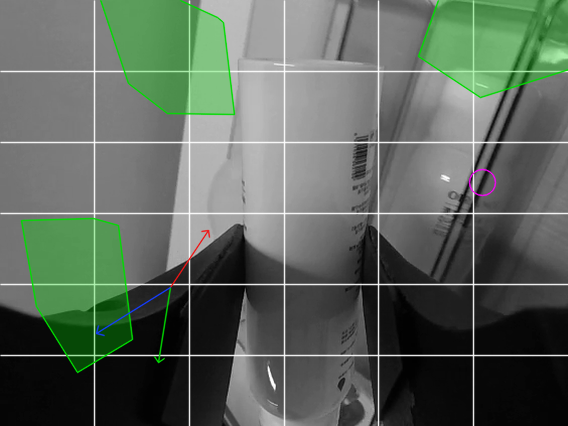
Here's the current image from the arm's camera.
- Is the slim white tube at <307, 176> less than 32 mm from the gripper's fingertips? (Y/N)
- N
